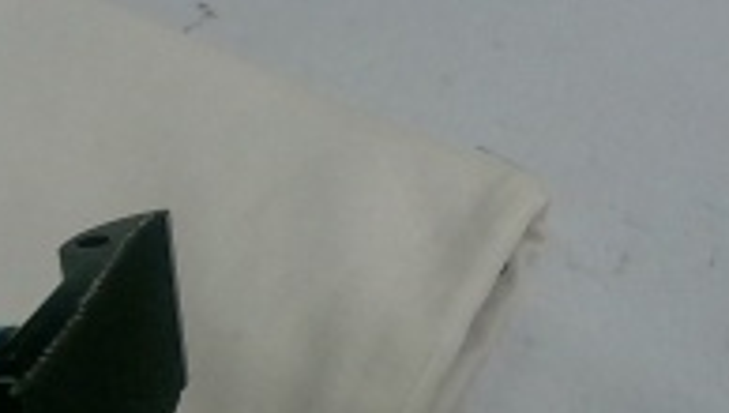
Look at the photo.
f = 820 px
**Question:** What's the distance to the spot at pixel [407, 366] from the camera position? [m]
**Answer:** 0.161 metres

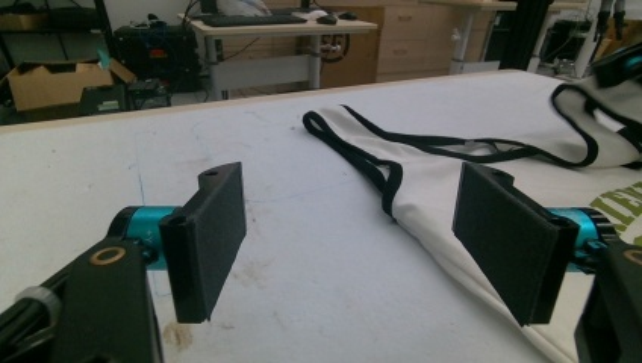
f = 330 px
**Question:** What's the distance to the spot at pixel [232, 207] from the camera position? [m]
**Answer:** 0.098 metres

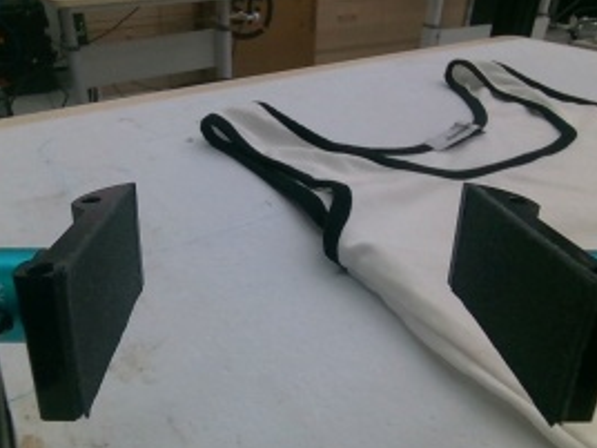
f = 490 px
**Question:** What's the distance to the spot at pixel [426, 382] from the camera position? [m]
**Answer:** 0.167 metres

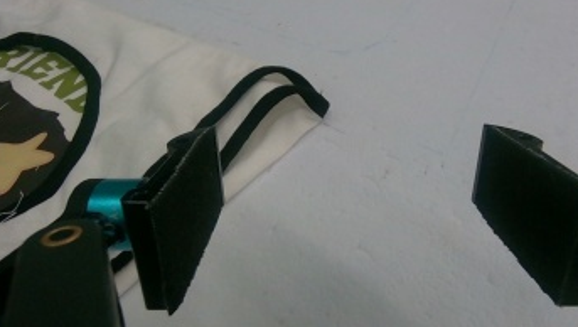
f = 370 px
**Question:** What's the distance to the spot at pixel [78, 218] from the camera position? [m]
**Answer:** 0.077 metres

